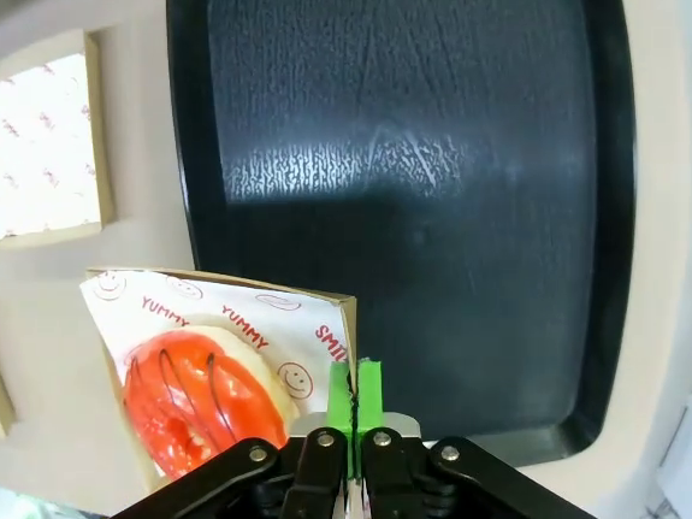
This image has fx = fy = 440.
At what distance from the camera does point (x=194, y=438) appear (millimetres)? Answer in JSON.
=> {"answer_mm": 157}
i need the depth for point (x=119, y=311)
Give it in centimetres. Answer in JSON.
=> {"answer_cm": 16.6}
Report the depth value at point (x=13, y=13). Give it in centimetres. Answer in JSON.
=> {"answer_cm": 24.3}
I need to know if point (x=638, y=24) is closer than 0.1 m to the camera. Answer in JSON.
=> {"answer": false}
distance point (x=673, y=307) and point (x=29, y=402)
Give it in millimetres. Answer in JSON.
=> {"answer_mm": 605}
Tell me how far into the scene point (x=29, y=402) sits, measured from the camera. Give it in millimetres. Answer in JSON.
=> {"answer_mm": 343}
